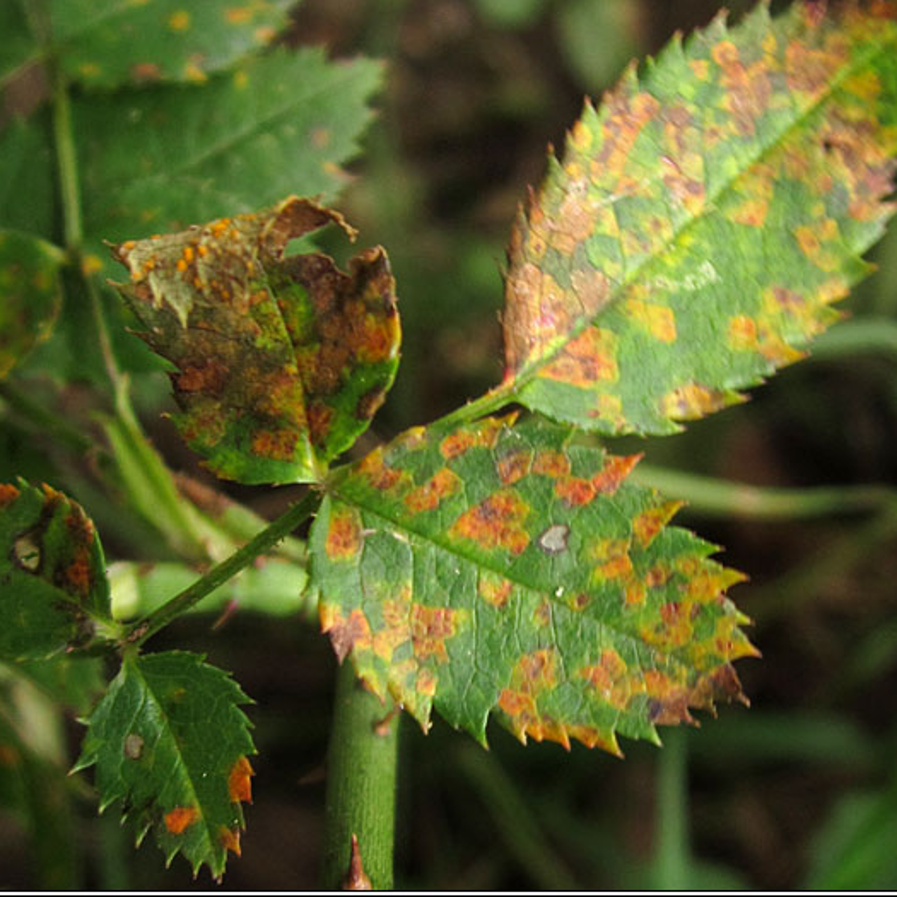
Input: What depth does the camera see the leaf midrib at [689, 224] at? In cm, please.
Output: 8.7 centimeters.
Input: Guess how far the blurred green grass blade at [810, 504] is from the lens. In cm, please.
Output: 15.1 centimeters.
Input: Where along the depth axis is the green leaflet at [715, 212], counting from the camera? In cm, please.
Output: 8.7 centimeters.
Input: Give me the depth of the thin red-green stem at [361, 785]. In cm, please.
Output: 8.7 centimeters.
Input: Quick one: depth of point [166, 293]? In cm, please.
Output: 7.9 centimeters.
